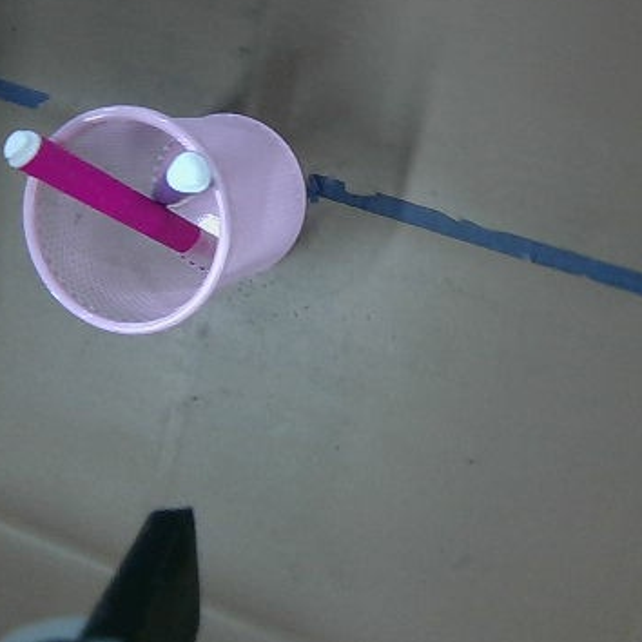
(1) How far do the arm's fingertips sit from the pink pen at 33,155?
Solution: I estimate 8.8 in.
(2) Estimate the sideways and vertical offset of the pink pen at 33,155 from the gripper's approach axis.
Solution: Move the gripper 5.6 in to the left and 2.7 in up.
